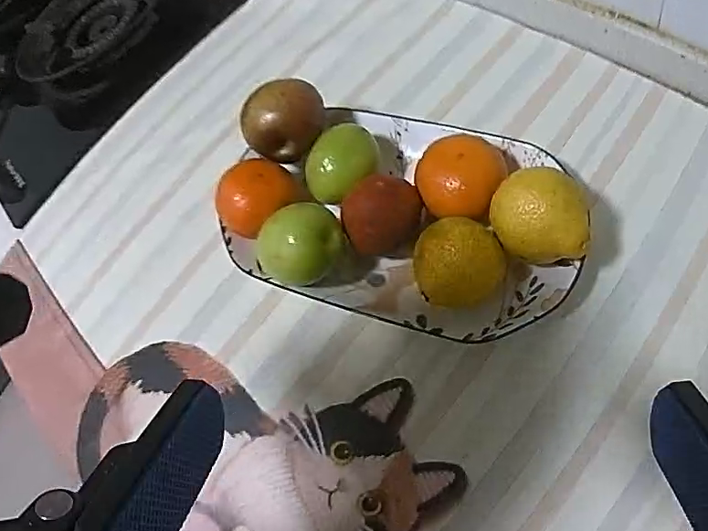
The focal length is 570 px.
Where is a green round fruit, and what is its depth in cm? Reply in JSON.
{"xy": [344, 155], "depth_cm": 39.6}
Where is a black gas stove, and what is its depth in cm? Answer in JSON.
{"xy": [80, 36], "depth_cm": 60.6}
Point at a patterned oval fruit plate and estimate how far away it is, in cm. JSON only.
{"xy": [375, 287], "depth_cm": 39.2}
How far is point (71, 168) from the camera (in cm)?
51.8
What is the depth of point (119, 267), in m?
0.45
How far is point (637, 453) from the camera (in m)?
0.32
